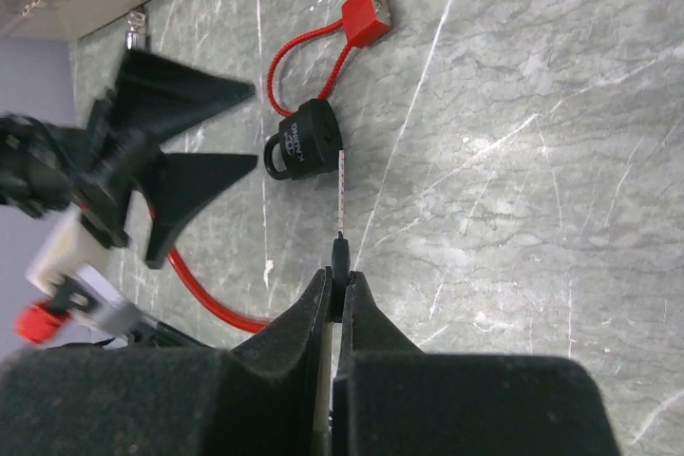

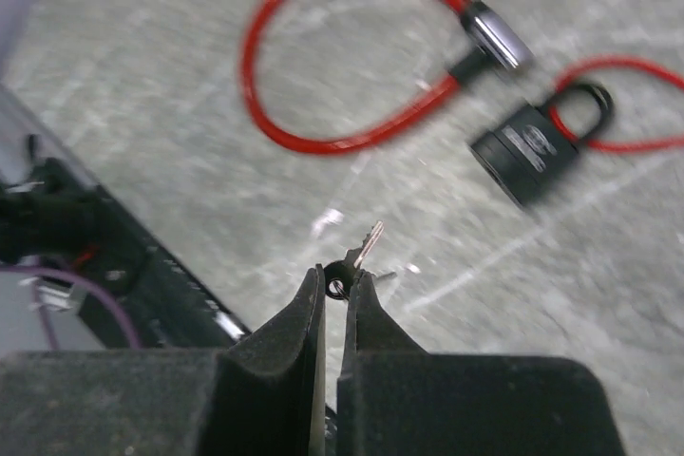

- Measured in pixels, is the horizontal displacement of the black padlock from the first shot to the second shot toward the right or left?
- right
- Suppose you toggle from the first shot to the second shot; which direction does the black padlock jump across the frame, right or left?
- right
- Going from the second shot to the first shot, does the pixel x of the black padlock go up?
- no
